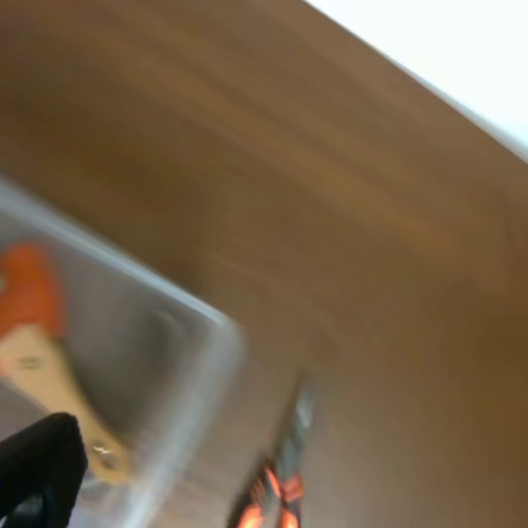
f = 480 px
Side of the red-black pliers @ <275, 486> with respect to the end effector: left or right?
left

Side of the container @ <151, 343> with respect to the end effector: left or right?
left

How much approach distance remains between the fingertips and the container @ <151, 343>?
24 centimetres

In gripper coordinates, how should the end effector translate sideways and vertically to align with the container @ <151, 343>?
12 centimetres to the left, then 14 centimetres down

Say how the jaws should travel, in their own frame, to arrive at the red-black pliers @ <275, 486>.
3 centimetres to the left, then 26 centimetres down, then 20 centimetres forward

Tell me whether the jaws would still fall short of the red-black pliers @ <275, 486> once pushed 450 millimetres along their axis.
no

